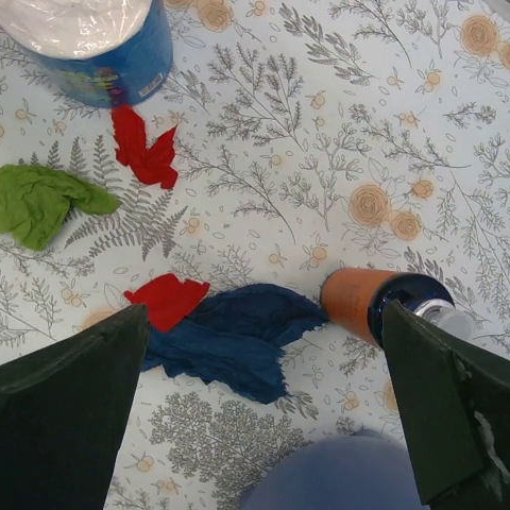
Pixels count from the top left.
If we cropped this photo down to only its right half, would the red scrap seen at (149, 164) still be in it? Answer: No.
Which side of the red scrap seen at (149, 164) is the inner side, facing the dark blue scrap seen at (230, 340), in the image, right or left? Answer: Right.
